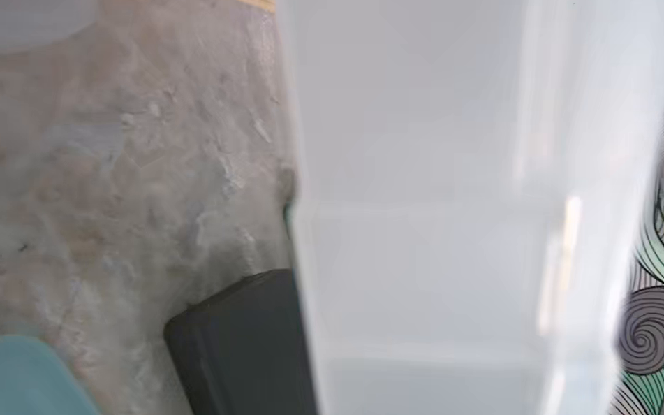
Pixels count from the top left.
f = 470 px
Question: Determine whether the spot at (138, 323) is positioned at a distance of less than 6 inches from the camera.
Answer: nope

Question: What depth would a depth sensor at the camera report for the spot at (8, 284) (inches)? Leave out the unit.
Answer: 7.5

Question: Find the depth of the spot at (188, 274). Measure in inches. Leave out the unit.
Answer: 9.8

Question: which one closer to camera, the spot at (200, 377) or the spot at (195, 242)?
Answer: spot at (200, 377)

Question: At what distance from the camera does the spot at (170, 339) appear (inches)? Leave out the unit.
Answer: 9.1

